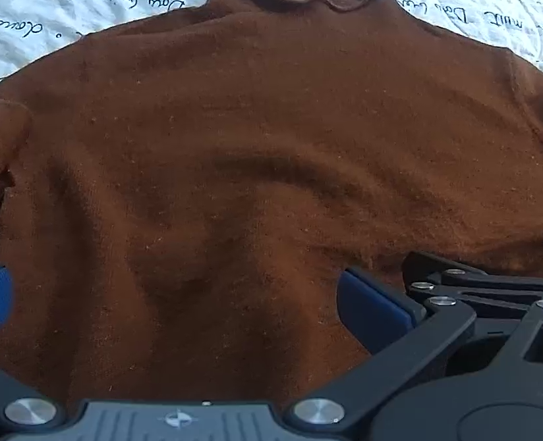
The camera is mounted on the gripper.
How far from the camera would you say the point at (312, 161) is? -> about 290 millimeters
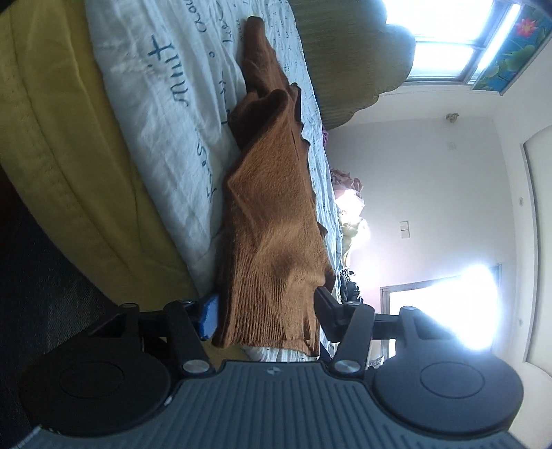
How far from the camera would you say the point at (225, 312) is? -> about 130 millimeters
